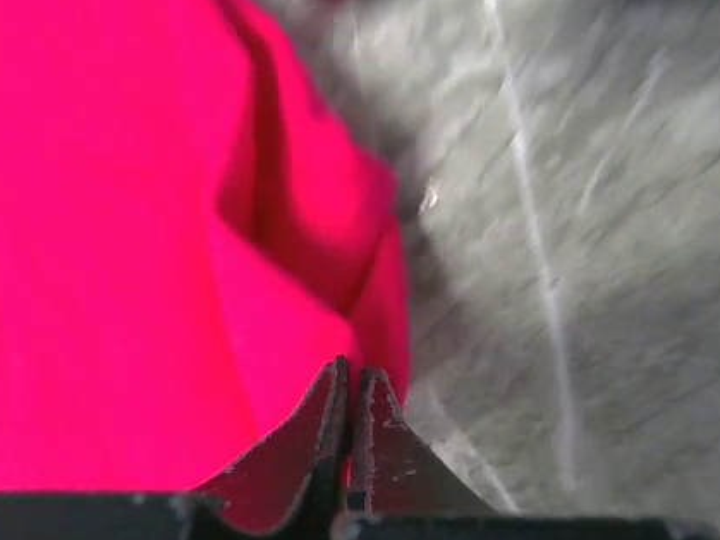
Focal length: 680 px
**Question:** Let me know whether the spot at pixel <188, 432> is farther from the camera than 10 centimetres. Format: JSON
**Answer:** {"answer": true}

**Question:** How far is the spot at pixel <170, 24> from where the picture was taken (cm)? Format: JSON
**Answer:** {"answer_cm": 18.9}

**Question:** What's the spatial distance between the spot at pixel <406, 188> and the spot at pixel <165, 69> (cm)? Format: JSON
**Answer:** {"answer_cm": 7.5}

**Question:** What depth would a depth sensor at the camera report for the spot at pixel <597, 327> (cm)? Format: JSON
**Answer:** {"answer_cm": 18.1}

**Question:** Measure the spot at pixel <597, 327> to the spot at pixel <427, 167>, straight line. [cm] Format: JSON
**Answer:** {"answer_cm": 6.5}

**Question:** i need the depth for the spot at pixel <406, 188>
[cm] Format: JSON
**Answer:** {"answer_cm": 19.4}

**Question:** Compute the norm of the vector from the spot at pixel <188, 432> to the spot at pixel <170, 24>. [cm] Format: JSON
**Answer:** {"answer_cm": 11.6}

